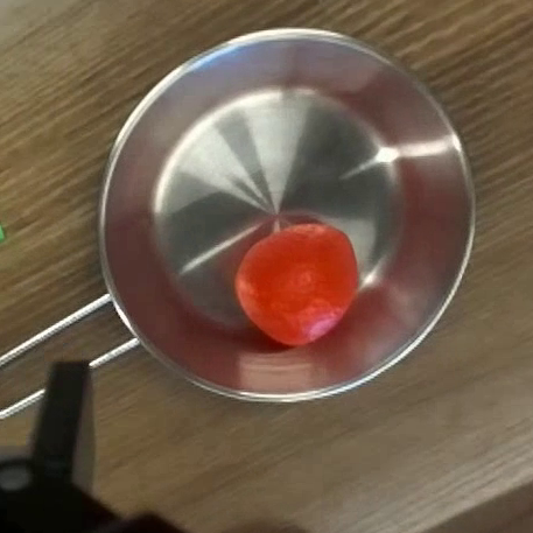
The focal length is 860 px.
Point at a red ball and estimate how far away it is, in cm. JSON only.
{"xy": [296, 271], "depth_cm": 33.8}
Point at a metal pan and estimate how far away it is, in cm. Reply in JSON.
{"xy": [292, 131], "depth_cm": 33.3}
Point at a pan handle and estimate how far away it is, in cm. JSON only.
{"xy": [84, 311], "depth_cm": 35.2}
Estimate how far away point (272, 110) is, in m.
0.33
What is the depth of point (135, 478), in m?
0.37
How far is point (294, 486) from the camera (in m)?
0.38
